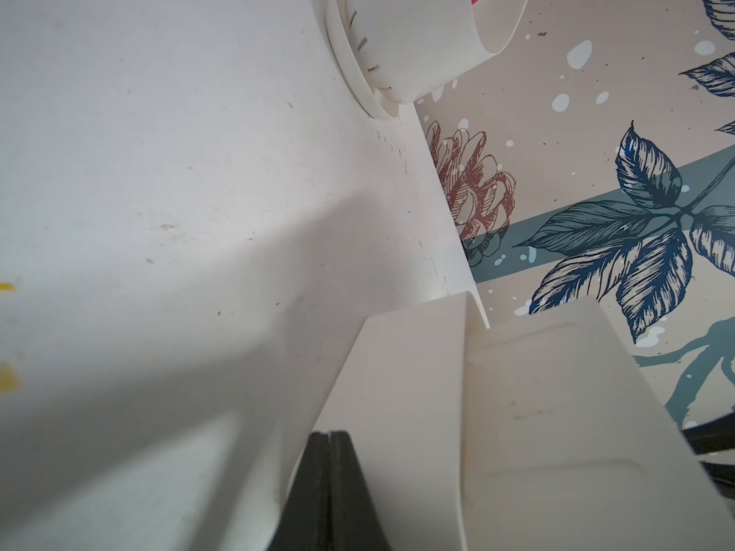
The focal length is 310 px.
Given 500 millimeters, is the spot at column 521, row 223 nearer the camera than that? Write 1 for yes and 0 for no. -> 0
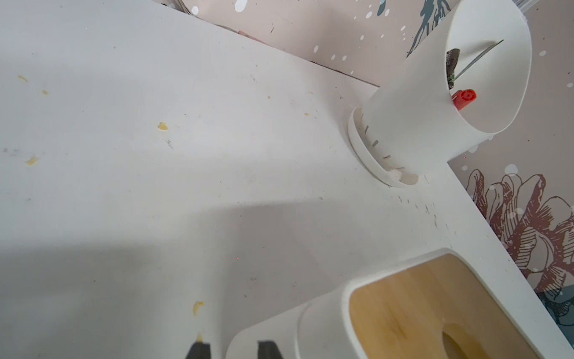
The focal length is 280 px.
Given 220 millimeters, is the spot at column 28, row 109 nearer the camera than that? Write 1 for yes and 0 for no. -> 1
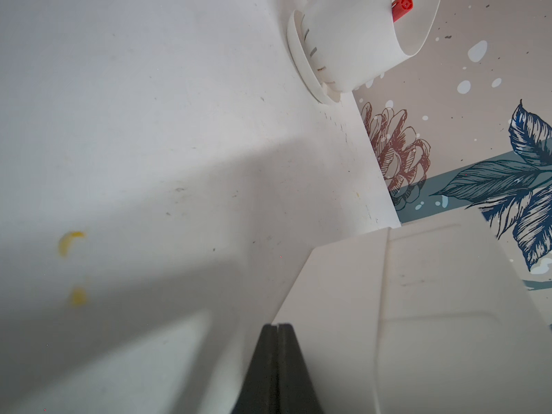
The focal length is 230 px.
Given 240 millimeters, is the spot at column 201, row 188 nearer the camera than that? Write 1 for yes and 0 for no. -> 1
